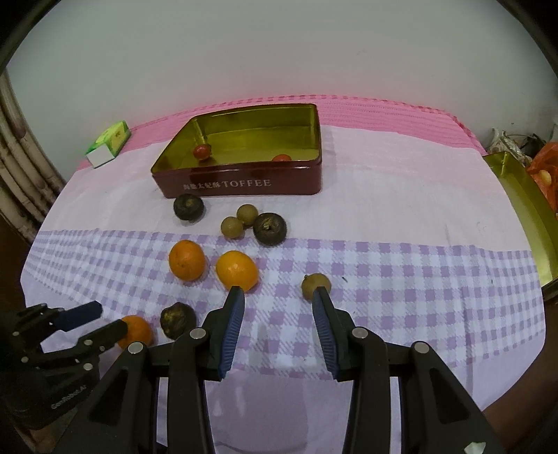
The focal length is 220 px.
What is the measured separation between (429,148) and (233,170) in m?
0.35

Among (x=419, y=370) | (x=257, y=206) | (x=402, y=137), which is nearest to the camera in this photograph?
(x=419, y=370)

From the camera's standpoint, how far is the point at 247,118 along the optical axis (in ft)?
1.15

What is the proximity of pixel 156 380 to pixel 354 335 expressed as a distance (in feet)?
0.27

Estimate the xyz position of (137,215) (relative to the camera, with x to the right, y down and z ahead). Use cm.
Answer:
(-21.8, -3.3, 28.4)

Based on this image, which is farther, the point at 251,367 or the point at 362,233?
the point at 362,233

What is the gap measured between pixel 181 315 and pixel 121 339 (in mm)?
70

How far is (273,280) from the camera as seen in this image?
0.20 metres

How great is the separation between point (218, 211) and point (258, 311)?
0.14 meters

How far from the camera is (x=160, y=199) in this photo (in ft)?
0.97

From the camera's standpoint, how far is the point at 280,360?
0.534 feet

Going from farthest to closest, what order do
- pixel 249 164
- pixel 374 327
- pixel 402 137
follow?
pixel 402 137 → pixel 249 164 → pixel 374 327

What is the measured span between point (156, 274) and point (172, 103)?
51.5 cm

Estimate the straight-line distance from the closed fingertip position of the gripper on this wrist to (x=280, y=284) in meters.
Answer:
0.07

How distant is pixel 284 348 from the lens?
0.17 metres

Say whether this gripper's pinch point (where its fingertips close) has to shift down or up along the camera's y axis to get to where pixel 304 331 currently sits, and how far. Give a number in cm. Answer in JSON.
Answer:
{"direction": "down", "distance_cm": 4.6}

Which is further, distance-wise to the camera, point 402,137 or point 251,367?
point 402,137

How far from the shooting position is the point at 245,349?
17.1 cm

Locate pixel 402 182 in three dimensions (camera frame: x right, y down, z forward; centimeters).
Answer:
(17.4, -7.5, 25.6)

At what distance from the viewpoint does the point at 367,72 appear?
1.170 ft

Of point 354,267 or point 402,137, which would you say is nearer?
point 354,267

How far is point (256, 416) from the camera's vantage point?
13.5cm

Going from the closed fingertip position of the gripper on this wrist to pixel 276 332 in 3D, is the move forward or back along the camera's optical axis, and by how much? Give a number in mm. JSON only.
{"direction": "forward", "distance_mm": 47}

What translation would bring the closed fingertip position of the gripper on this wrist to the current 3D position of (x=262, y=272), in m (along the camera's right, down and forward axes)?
(-0.015, -0.001, 0.081)

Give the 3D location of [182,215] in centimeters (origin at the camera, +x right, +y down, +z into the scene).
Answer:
(-11.5, -2.6, 24.3)

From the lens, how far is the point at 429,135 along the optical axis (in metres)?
0.32

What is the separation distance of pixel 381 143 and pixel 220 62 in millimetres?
417
